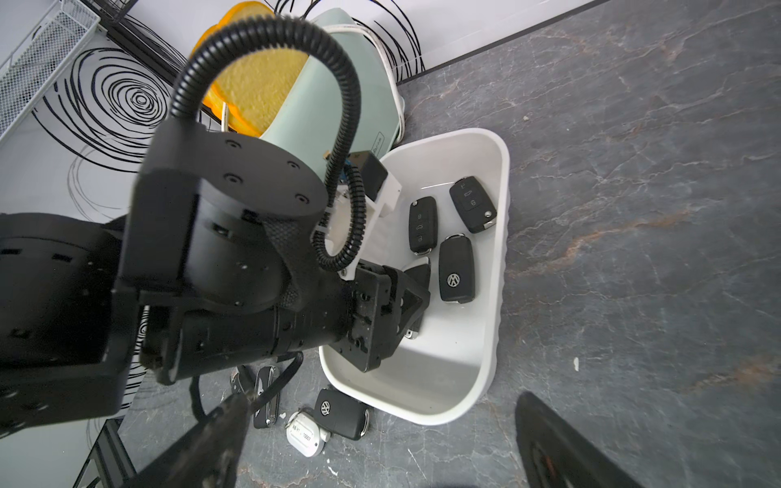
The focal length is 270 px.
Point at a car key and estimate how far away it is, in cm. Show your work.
Location: (473, 204)
Edges: (458, 212), (488, 196)
Span in pixels = √((488 − 458)² + (212 − 196)²) = 34 px
True span ≈ 3.4 cm
Distance = focal length × true span ÷ span in pixels = 270 × 3.4 ÷ 34 = 27.0 cm
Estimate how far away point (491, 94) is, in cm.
36.2
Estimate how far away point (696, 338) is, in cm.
17.7
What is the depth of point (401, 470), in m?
0.241
